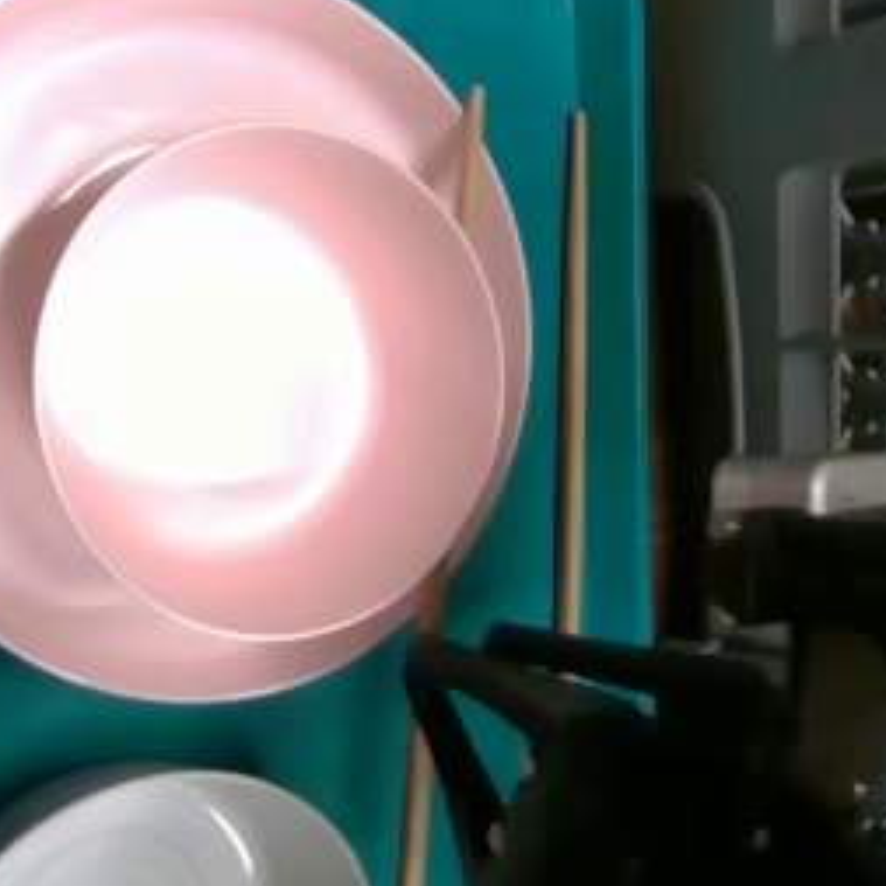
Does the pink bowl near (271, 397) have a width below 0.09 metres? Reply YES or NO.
NO
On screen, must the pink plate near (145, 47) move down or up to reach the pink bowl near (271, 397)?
Down
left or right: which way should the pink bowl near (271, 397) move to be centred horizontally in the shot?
Right
